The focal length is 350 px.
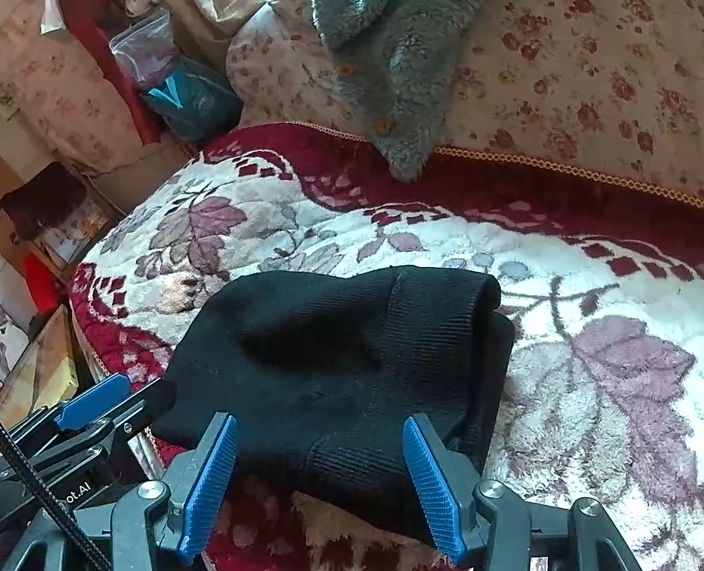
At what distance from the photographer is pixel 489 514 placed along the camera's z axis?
0.07 m

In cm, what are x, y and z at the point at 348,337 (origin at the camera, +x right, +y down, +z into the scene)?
(-0.2, 2.8, 19.0)

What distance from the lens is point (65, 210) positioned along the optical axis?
100.4 centimetres

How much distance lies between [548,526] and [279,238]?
46.5 centimetres

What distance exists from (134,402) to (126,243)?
463mm

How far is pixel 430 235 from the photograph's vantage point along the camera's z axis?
1.170ft

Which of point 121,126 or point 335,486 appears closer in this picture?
point 335,486

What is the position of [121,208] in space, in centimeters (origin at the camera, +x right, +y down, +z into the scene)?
(-97.1, -36.9, 124.8)

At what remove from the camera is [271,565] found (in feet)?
0.53

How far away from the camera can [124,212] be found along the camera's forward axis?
4.122ft

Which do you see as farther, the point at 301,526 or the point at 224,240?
the point at 224,240

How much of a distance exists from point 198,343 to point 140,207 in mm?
525

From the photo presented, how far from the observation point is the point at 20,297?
1187 millimetres

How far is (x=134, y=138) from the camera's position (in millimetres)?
1100

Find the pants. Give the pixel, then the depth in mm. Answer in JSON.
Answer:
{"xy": [339, 372], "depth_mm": 188}

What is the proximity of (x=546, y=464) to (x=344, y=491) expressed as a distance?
10.9 centimetres

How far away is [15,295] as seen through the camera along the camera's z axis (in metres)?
1.16

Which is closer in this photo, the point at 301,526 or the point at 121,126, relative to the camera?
the point at 301,526
